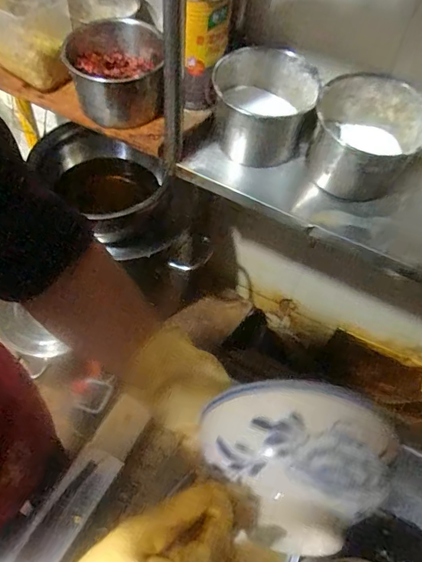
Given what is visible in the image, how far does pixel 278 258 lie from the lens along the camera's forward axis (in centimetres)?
119.5

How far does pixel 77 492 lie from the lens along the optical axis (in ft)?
2.17

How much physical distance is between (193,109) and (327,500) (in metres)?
0.69

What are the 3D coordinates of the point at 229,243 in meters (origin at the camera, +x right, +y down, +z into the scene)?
(0.049, -0.102, 1.239)

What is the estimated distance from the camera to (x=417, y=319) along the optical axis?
1.11m

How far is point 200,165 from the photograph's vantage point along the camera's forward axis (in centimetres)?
78.1

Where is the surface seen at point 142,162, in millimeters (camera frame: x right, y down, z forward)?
(-154, -264, 1000)

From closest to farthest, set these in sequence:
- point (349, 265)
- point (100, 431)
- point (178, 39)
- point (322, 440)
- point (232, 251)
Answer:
1. point (322, 440)
2. point (178, 39)
3. point (100, 431)
4. point (349, 265)
5. point (232, 251)

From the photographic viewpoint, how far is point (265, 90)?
2.756 ft

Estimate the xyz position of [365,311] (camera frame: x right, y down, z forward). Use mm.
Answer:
(409, 83, 1190)

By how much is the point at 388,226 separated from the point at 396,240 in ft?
0.09

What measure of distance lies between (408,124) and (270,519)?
2.246ft

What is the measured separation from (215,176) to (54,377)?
2.541 ft

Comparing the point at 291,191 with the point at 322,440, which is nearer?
the point at 322,440

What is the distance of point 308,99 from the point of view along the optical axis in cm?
80.6

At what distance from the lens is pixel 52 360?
1241 mm

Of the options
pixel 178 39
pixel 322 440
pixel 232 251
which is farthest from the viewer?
pixel 232 251

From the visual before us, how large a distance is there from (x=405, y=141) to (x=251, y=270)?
585mm

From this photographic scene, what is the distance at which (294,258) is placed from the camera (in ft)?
3.82

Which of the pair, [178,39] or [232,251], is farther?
[232,251]

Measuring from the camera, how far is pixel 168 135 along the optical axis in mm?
754

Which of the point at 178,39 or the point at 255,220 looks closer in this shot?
the point at 178,39

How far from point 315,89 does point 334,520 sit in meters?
0.69
